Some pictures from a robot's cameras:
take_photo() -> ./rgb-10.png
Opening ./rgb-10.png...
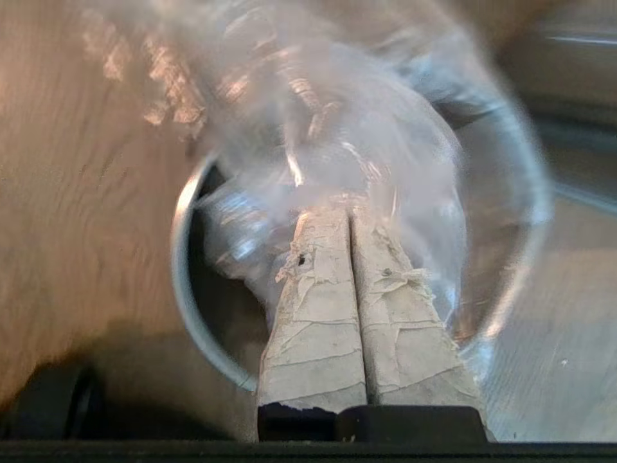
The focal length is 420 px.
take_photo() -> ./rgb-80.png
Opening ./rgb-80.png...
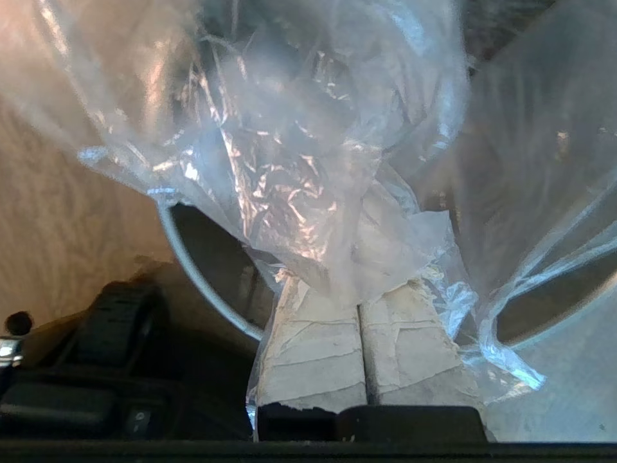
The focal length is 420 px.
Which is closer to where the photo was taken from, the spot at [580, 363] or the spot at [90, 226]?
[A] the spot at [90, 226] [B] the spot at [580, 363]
A
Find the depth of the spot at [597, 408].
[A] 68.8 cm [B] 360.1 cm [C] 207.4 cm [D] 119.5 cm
A
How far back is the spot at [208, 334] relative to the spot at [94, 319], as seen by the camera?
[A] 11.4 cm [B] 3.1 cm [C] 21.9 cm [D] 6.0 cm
A
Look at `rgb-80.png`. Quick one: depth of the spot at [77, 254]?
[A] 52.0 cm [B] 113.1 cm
A
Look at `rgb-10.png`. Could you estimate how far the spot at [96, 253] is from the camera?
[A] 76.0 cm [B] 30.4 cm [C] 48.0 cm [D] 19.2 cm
C
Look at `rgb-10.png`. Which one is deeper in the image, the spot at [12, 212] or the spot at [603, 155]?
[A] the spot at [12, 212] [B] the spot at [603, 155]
A
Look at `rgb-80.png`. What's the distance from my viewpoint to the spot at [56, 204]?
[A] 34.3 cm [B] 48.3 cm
B
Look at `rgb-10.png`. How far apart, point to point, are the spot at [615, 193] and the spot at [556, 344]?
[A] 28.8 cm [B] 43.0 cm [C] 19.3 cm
B
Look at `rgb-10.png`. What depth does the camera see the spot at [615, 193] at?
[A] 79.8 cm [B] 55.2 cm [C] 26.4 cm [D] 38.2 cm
D
